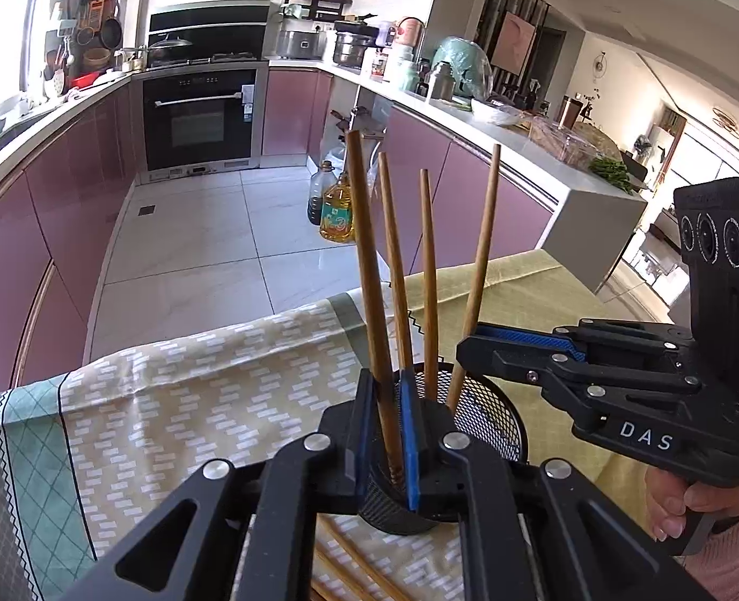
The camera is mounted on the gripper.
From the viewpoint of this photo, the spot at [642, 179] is 1.86 m away.
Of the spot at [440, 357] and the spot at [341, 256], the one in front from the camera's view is the spot at [440, 357].
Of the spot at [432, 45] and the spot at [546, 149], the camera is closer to the spot at [546, 149].
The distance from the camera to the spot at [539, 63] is 2.85 m.
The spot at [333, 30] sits 1.65 m from the camera.
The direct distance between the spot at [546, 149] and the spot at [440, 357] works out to 0.83 m.
